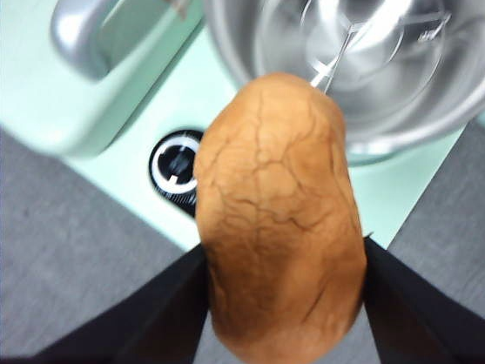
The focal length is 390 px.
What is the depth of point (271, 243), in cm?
10.5
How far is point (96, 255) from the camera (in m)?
0.304
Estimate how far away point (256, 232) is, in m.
0.105
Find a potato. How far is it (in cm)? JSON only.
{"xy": [279, 219], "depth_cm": 10.5}
